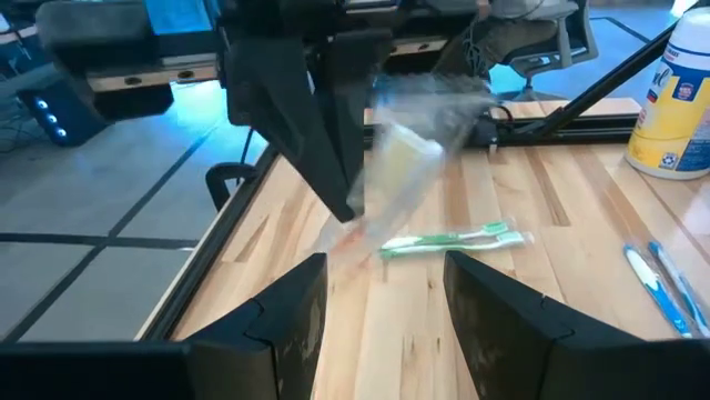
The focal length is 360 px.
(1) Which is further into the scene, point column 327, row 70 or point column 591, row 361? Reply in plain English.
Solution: Of point column 327, row 70 and point column 591, row 361, the one farther from the camera is point column 327, row 70.
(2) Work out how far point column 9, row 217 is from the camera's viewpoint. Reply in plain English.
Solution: In this image, the depth of point column 9, row 217 is roughly 2.30 m.
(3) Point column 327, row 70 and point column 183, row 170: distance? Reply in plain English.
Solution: The 3D distance between point column 327, row 70 and point column 183, row 170 comes to 2.66 m.
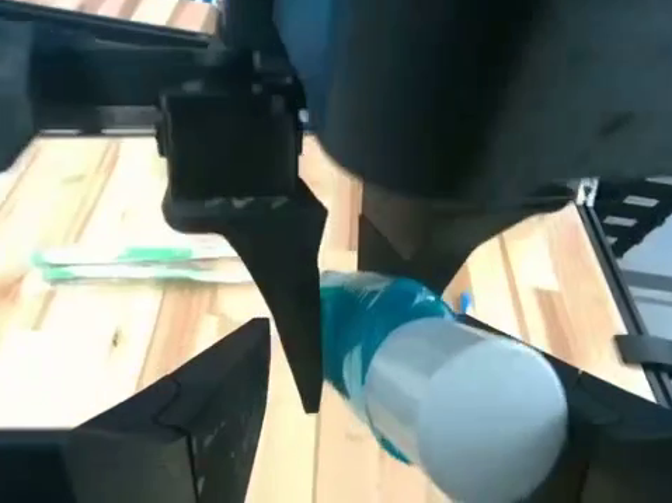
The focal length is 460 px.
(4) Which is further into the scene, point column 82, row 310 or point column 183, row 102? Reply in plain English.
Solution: Of point column 82, row 310 and point column 183, row 102, the one farther from the camera is point column 82, row 310.
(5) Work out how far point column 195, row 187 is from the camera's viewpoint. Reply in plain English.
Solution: In this image, the depth of point column 195, row 187 is roughly 0.08 m.
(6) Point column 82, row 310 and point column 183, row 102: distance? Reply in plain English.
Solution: The 3D distance between point column 82, row 310 and point column 183, row 102 comes to 0.30 m.
